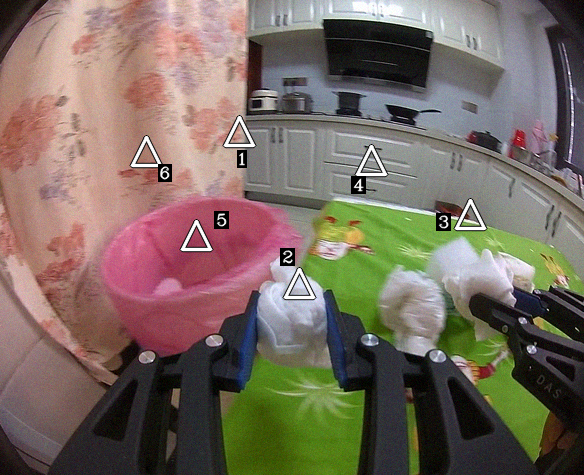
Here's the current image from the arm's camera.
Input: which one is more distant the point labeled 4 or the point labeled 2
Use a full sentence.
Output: Of the point labeled 4 and the point labeled 2, the more remote from the camera is the point labeled 4.
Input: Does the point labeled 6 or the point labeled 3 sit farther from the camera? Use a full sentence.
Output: Of the two, the point labeled 6 and the point labeled 3, the farther is the point labeled 3.
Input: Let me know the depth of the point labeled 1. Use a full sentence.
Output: The estimated depth of the point labeled 1 from the camera is 59.9 centimeters.
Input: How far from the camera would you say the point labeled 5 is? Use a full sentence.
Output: The point labeled 5 has a depth from the camera of 37.0 centimeters.
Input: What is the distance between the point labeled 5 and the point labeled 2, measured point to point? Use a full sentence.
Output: The Euclidean distance from the point labeled 5 to the point labeled 2 measures 31.1 centimeters.
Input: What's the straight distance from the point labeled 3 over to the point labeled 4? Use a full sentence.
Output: distance from the point labeled 3 to the point labeled 4 is roughly 94.1 centimeters
